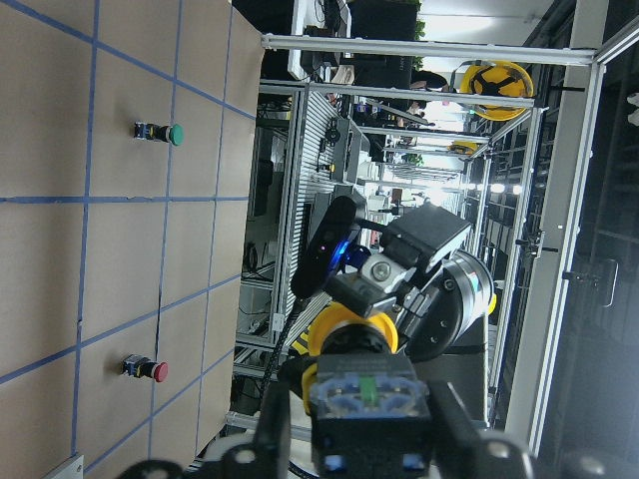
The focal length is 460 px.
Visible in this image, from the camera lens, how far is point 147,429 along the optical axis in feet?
3.30

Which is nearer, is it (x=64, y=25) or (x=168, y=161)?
(x=64, y=25)

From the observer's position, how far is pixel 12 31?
55.9 centimetres

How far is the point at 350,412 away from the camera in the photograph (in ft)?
0.51

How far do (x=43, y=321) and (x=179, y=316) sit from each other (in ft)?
1.36

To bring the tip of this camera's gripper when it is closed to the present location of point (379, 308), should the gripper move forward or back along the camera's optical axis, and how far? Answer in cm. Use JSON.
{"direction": "forward", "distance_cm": 9.7}

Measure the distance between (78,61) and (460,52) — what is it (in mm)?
874

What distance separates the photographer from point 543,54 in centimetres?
109.9

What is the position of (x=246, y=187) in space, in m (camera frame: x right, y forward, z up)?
(-0.230, 1.365, 0.153)

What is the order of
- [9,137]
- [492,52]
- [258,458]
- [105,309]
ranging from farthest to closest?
[492,52] > [105,309] > [9,137] > [258,458]

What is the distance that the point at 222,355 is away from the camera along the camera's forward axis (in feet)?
4.52

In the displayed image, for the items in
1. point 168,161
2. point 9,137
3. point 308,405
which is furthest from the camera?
point 168,161

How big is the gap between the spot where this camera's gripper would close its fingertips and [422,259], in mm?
83

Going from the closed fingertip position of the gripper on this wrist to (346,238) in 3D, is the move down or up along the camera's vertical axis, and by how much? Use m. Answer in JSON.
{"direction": "up", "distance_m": 0.059}

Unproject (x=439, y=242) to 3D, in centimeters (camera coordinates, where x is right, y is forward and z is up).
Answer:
(5.8, 23.2, -0.2)

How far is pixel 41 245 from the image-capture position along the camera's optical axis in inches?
25.60

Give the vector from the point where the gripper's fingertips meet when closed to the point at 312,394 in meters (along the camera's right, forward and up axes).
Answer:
(-0.016, 0.011, 0.001)

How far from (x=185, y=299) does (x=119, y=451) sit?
342 mm

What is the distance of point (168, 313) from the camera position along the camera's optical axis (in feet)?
3.36

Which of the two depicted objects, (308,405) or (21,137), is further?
(21,137)

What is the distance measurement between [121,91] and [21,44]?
0.659 ft

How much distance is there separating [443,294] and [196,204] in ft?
2.90

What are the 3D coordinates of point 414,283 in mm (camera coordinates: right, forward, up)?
(49, 248, -24)

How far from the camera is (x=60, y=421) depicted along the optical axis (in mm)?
737

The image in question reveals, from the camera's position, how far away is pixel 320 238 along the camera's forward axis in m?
0.35

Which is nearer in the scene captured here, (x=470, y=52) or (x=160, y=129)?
(x=160, y=129)

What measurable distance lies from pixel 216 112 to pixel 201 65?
128 millimetres
